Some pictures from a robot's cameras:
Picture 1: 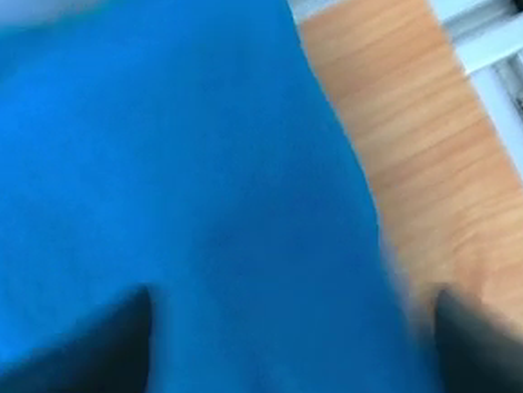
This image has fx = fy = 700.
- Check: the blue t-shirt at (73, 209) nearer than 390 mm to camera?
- Yes
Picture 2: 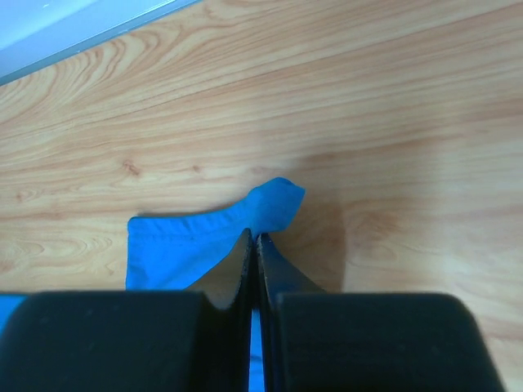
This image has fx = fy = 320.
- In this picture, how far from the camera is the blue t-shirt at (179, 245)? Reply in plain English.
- 222 mm.
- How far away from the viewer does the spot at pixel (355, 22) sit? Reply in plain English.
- Approximately 151 mm.
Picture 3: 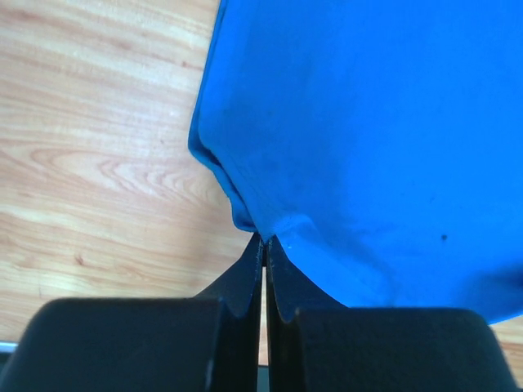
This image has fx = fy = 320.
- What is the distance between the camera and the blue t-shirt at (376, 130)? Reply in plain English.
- Approximately 246 mm.
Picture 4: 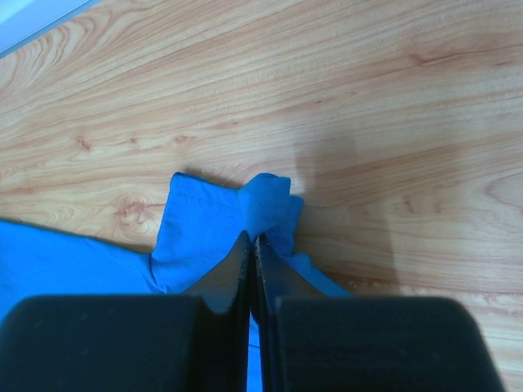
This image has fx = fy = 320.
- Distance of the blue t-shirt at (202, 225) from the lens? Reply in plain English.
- It's about 212 mm away.
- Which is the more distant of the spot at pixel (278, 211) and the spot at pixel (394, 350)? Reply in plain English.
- The spot at pixel (278, 211) is deeper.
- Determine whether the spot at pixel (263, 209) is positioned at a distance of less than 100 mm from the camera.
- No
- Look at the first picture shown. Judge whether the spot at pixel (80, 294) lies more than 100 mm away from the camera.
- Yes
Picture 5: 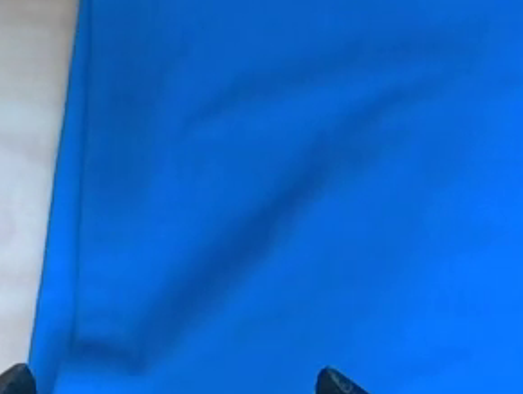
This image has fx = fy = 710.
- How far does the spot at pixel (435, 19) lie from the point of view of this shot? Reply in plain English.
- Close to 247 mm.
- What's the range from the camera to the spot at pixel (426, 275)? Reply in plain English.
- Somewhere near 266 mm.
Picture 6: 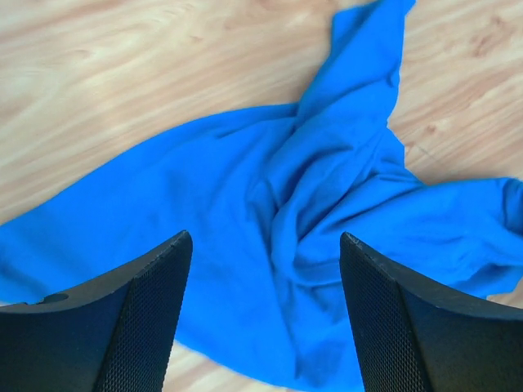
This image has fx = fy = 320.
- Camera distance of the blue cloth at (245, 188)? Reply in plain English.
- The blue cloth at (245, 188) sits about 283 mm away.
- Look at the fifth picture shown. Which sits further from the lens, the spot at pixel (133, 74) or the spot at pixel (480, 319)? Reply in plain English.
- The spot at pixel (480, 319).
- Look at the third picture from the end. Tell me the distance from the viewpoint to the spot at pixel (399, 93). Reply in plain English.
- It's 149 mm away.
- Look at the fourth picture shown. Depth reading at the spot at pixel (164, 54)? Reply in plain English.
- The depth is 201 mm.
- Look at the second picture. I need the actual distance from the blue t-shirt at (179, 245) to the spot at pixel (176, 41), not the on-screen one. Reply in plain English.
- 133 mm or so.
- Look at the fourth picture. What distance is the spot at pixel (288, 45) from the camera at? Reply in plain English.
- 166 mm.
